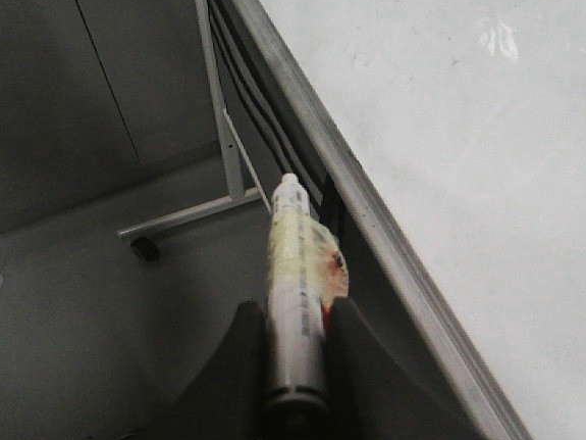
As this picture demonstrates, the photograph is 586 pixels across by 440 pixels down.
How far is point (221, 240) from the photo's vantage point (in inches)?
50.89

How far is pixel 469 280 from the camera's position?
241 mm

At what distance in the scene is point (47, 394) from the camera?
112.9 cm

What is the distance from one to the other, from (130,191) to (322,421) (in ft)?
4.50

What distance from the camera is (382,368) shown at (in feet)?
0.28

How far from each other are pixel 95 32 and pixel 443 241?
35.86 inches

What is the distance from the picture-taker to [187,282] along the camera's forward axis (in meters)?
1.24

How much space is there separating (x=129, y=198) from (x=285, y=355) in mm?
1352

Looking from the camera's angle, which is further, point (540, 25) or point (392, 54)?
point (392, 54)

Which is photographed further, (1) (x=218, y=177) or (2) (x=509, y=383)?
(1) (x=218, y=177)

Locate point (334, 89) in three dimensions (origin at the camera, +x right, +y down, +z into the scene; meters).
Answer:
(0.027, -0.084, 0.320)

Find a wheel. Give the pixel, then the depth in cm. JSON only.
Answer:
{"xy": [146, 248], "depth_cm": 126.4}

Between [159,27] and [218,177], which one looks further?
[218,177]

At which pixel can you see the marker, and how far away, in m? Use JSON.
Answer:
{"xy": [296, 265], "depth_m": 0.123}

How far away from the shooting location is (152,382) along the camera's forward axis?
1.12 m

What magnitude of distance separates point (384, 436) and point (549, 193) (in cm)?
18.5

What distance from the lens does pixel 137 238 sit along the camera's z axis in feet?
4.17

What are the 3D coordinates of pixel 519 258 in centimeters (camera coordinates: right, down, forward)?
(10.1, 1.7, 22.4)

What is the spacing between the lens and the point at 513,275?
22.6 cm
